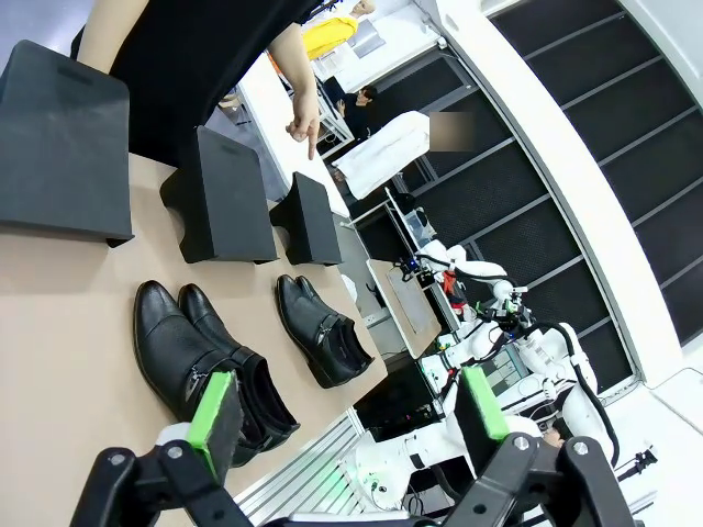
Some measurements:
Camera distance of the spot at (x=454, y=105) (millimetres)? That's 4639 mm.
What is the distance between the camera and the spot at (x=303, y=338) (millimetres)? Depth: 824 mm.
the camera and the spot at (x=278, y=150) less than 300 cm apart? yes
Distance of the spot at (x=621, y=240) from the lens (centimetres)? 358.1 cm.
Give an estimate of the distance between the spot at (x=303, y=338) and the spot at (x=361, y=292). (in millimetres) ~1722 mm
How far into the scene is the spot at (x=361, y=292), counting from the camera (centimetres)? I'd estimate 253.7 cm.
